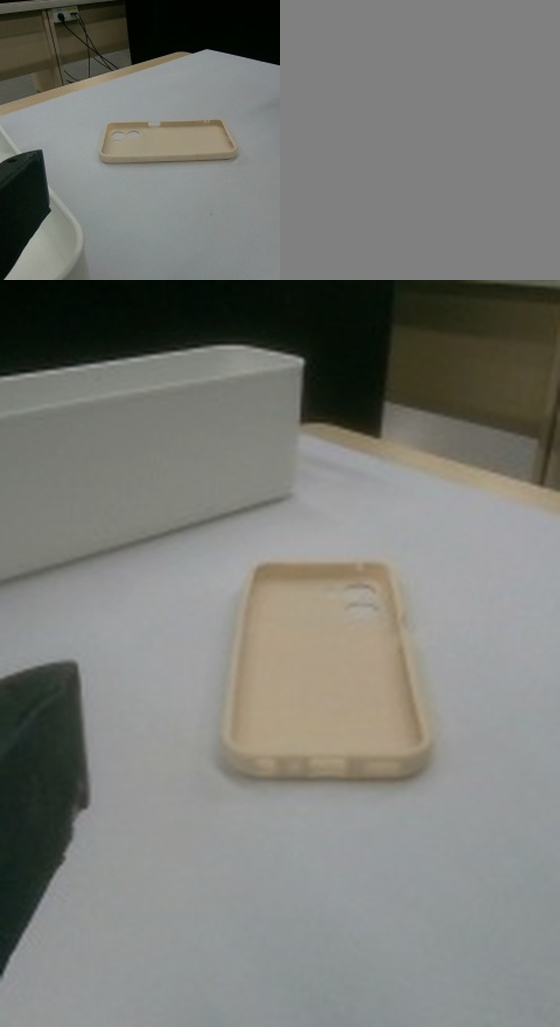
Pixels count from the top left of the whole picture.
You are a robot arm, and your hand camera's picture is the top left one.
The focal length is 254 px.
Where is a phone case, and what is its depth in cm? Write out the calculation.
Location: (168, 140)
Opposite edges: (101, 143), (232, 140)
Size in pixels = √((232 − 101)² + (143 − 140)²) = 131 px
True size ≈ 17.7 cm
Distance = focal length × true size ÷ size in pixels = 254 × 17.7 ÷ 131 = 34.3 cm
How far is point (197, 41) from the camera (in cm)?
133.9
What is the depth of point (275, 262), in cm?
19.8
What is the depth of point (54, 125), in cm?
38.9
